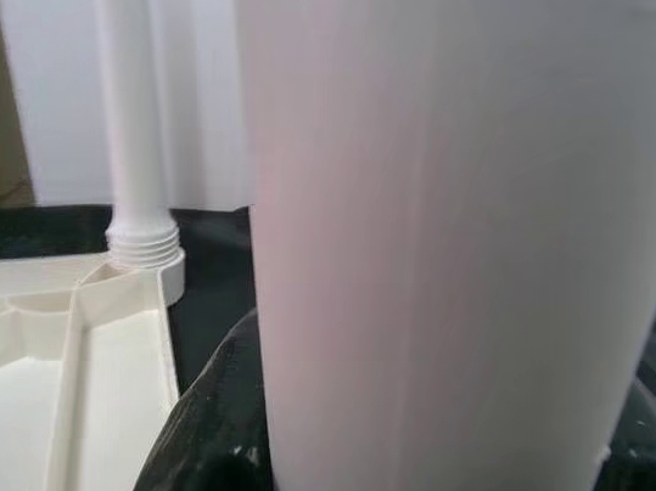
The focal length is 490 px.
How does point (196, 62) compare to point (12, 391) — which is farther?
point (196, 62)

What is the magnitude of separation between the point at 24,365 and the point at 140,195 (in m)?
0.135

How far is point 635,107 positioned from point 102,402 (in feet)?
0.914

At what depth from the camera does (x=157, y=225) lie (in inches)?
14.57

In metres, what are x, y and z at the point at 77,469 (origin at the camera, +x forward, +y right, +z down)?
(0.218, -0.110, 0.099)

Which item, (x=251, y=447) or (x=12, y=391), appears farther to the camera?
(x=12, y=391)

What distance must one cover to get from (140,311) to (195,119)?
0.176 m

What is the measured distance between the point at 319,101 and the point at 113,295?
0.329 meters

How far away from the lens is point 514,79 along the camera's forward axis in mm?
46

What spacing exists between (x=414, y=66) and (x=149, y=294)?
33.9cm

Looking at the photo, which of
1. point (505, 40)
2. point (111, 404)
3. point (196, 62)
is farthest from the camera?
point (196, 62)

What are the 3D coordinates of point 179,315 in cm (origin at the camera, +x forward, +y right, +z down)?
(33.6, -10.0, 4.7)

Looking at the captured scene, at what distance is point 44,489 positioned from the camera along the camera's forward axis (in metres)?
0.197

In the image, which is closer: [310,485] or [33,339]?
[310,485]

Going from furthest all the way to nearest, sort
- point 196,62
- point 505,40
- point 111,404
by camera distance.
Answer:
point 196,62 → point 111,404 → point 505,40

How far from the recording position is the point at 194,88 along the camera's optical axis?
16.70 inches

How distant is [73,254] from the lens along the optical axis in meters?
0.430

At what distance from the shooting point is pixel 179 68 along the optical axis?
41.9 centimetres

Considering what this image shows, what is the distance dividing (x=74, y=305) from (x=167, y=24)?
0.239 metres

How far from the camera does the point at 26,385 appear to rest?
0.884 feet

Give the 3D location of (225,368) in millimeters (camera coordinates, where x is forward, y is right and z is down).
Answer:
(65, -13, 16)

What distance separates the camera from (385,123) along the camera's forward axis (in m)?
0.049

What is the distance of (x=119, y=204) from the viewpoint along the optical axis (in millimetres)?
363
